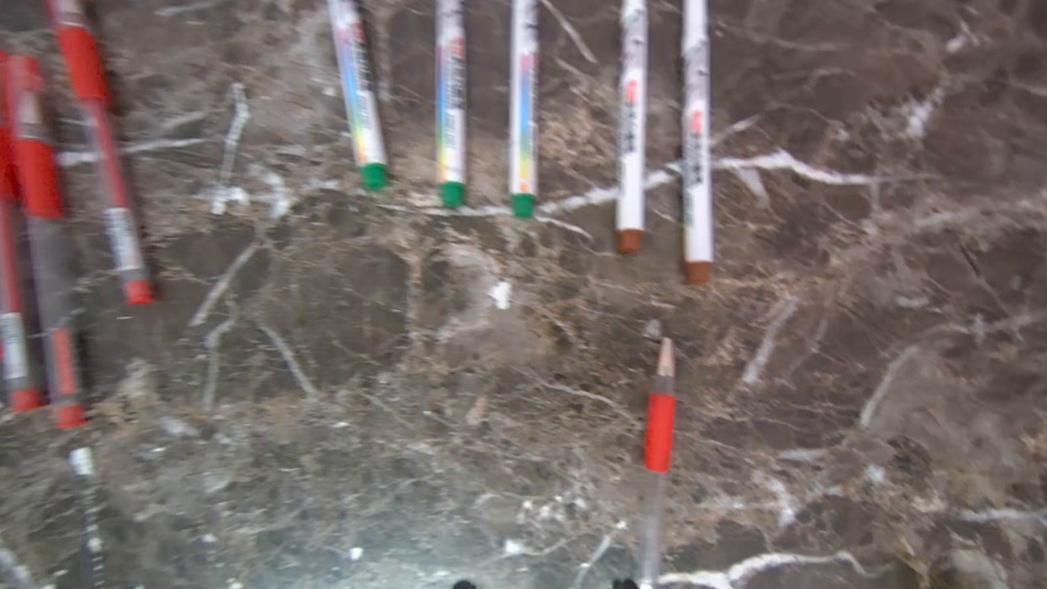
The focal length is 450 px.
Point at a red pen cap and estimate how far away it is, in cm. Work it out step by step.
Pixel: (36, 159)
Edges: (19, 56), (44, 218)
Size in pixels = sqrt((44 - 19)**2 + (218 - 56)**2) = 164 px
Real size ~ 6.7 cm
Depth = focal length * real size / size in pixels = 450 * 6.7 / 164 = 18.4 cm
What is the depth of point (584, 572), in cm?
18.8
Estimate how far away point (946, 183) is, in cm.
19.9
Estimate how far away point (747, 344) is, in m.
0.194
